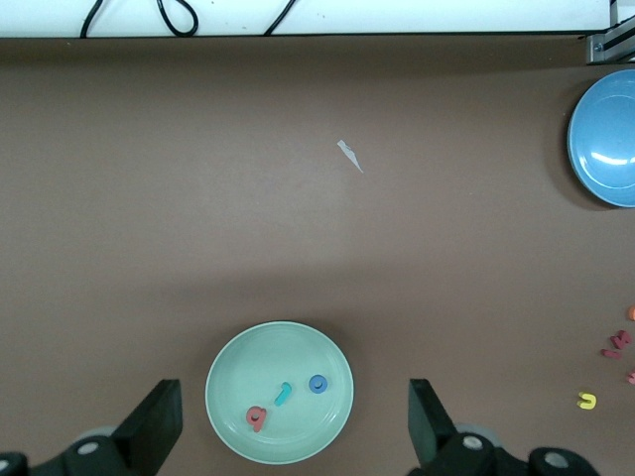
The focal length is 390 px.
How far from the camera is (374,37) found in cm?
52.6

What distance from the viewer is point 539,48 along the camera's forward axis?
0.549m

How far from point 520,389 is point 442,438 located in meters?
0.557

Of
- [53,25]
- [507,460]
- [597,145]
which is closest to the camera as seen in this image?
[507,460]

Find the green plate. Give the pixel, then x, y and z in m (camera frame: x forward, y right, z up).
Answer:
(249,358), at (0.526, -0.097, -0.159)

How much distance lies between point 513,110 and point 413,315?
330 mm

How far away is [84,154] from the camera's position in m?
0.496

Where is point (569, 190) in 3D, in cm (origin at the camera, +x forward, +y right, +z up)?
(56.6, 36.9, 7.6)

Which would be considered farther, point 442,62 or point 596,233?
point 596,233

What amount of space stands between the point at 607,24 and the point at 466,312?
465mm

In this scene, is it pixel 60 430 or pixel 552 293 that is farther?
pixel 552 293

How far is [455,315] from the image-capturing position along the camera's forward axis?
558mm

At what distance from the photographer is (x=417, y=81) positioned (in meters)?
0.535

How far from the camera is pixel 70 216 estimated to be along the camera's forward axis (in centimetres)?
49.8

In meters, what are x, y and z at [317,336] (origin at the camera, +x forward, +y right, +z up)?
(0.526, -0.005, -0.129)

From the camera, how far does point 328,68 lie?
52.2cm

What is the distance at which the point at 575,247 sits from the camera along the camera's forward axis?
0.572 metres

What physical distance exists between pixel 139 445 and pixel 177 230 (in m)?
0.427
